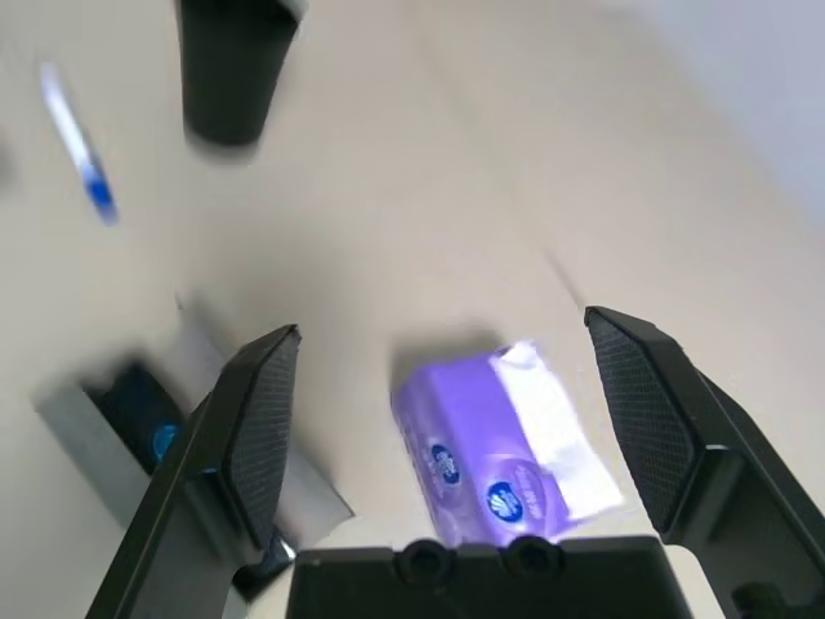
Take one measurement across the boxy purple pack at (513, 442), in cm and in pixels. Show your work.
Actual span: about 10.7 cm
Endpoints: (418, 477), (577, 419)
Span in the image = sqrt((577 - 418)^2 + (477 - 419)^2) = 169 px
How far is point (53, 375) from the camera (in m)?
0.283
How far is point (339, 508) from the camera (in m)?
0.308
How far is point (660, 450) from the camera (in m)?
0.091
